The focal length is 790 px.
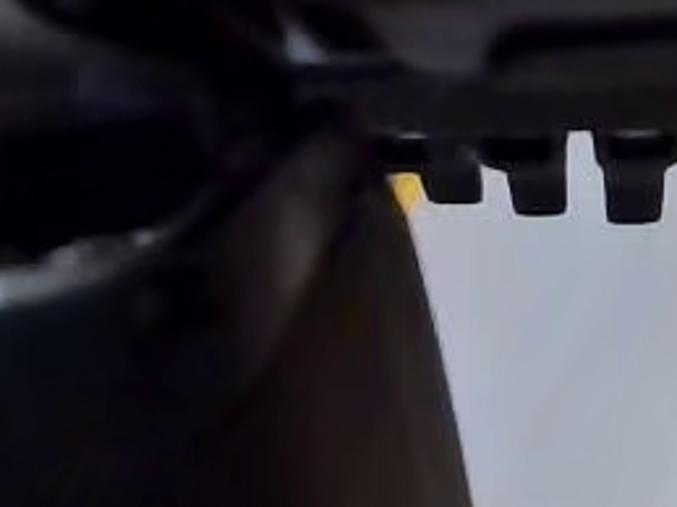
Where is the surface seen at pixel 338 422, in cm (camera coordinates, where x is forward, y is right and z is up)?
(6.5, 0.0, -1.4)

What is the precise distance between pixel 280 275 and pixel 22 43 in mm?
28

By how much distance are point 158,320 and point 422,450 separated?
30 millimetres

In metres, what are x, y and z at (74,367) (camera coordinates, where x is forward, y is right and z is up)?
(0.057, -0.017, -0.007)

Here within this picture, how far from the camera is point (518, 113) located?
0.070 m

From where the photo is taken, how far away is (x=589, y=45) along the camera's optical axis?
0.060m

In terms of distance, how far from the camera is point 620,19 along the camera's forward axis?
58mm

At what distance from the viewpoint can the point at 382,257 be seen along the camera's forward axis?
0.071 meters

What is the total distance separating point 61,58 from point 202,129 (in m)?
0.012

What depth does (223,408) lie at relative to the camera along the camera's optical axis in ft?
0.190

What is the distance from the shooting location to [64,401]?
5.7cm

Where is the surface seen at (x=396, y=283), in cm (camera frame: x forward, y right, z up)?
(7.2, 0.5, -0.3)

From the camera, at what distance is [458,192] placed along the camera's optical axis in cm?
12.7

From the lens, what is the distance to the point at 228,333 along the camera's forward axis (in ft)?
0.186

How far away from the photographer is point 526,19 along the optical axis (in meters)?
0.059

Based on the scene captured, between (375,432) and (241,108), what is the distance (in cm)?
2.9

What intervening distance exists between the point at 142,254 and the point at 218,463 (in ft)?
0.051
